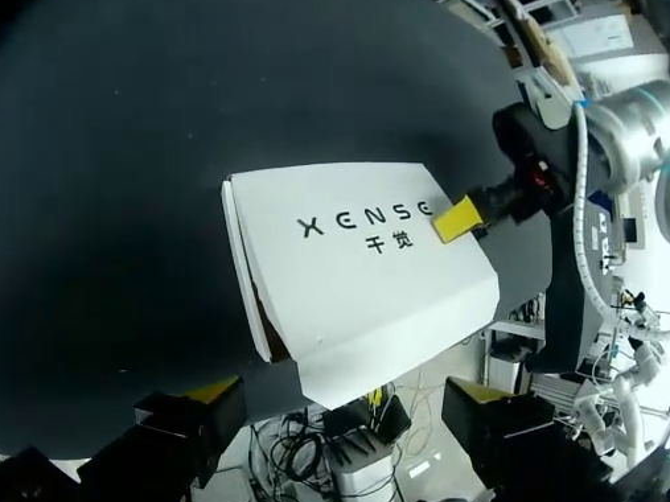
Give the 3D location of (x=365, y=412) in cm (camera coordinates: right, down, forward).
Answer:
(12.6, 67.9, 102.6)

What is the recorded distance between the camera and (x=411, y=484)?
1283 millimetres

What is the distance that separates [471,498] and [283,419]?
239.1 cm

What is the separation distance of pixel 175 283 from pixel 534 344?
187.9cm

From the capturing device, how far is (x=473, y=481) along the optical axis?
1615 millimetres

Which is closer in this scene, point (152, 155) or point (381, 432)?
point (152, 155)

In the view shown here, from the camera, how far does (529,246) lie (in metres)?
0.465

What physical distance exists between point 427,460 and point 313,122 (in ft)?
6.289

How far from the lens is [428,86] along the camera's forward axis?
34.8 centimetres

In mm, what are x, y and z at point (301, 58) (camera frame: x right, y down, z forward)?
(-39, -221, 260)

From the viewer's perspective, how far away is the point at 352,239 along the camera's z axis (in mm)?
189

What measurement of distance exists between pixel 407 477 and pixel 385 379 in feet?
5.792

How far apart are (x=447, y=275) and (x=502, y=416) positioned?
14.5cm

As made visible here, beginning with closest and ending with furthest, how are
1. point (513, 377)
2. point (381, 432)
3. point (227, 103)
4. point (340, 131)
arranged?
point (227, 103) → point (340, 131) → point (381, 432) → point (513, 377)

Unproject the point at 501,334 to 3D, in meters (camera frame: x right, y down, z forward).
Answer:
(1.038, 0.495, 1.451)

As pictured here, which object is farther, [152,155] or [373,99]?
[373,99]

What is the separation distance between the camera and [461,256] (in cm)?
21.8

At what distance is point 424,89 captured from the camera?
342mm

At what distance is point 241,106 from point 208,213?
0.109 metres

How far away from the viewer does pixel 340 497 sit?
794mm

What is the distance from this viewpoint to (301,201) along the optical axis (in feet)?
0.631

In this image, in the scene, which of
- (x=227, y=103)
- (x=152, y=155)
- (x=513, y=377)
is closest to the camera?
(x=152, y=155)

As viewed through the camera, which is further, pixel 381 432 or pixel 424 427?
pixel 424 427
